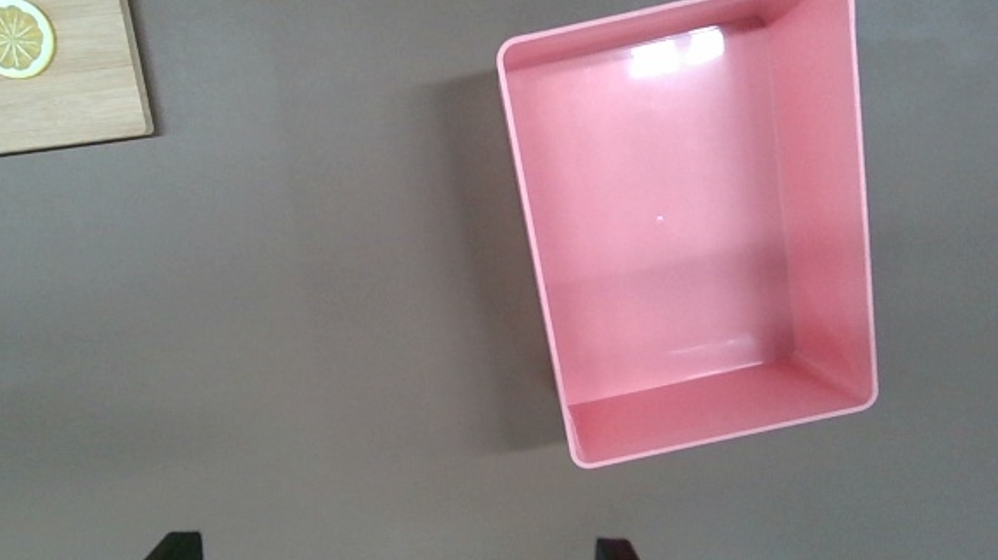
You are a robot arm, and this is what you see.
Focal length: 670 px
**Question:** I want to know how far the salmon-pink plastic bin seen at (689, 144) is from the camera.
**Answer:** approximately 56.0 centimeters

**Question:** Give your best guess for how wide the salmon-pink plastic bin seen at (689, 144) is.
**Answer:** approximately 24.9 centimeters

